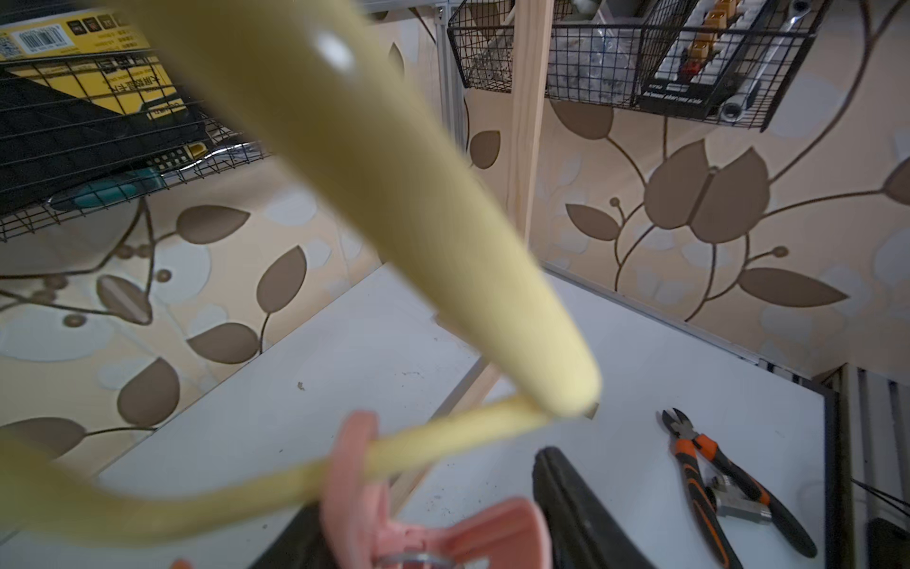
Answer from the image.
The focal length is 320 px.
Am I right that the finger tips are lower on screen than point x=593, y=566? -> no
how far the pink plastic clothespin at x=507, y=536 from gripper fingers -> 0.02 m
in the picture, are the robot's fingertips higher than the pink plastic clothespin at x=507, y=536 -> yes
